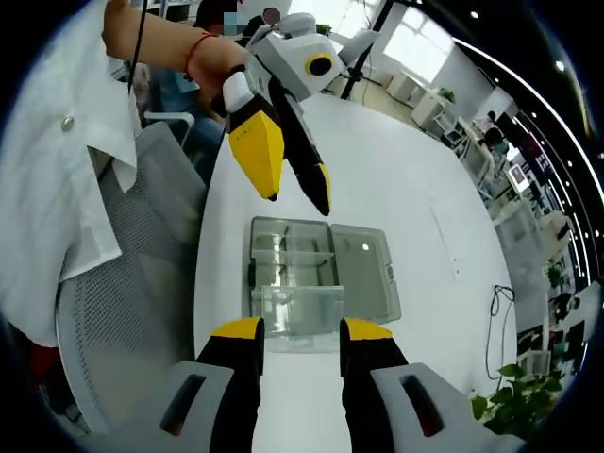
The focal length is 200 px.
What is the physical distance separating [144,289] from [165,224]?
0.330 feet

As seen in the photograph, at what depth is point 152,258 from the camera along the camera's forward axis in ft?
0.687

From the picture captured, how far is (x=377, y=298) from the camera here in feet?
0.960

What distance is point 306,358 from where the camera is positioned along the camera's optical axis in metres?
0.242

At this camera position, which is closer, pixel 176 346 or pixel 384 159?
pixel 176 346

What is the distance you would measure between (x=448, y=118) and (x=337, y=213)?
11.890 feet

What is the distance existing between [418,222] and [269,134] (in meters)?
0.477

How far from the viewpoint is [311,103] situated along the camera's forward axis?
0.585 m

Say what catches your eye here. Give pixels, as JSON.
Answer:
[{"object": "small clear plastic divider", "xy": [301, 313]}]

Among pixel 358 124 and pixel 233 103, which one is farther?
pixel 358 124

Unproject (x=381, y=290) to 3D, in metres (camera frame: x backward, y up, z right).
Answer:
(-0.302, -0.098, 0.131)

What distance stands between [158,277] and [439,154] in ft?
3.666

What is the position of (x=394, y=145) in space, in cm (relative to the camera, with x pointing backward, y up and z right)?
(-60.6, 29.9, 32.1)

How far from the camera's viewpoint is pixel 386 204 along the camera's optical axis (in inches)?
17.19

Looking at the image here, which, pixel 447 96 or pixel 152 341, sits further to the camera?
pixel 447 96

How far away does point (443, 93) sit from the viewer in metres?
2.541

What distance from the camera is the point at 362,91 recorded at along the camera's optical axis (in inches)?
120.29

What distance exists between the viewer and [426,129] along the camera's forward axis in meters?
2.936
